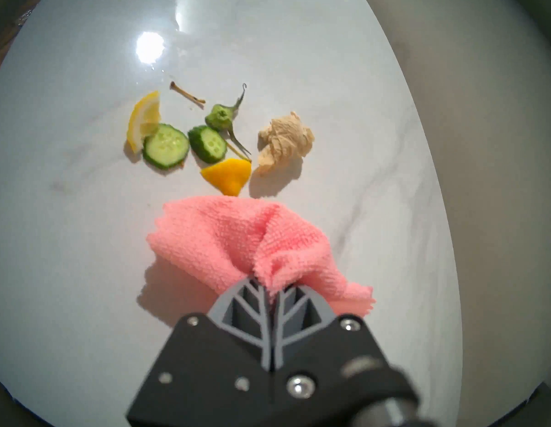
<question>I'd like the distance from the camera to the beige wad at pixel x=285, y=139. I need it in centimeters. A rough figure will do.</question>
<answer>17 cm</answer>
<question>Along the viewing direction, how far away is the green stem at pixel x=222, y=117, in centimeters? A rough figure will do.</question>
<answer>16 cm</answer>
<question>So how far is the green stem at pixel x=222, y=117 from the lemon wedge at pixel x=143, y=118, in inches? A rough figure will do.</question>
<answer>2 in</answer>
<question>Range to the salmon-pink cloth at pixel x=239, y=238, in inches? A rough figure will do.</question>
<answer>5 in</answer>
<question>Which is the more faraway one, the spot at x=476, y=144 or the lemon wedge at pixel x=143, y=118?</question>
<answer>The spot at x=476, y=144</answer>
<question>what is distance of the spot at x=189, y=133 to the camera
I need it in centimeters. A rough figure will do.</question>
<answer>15 cm</answer>
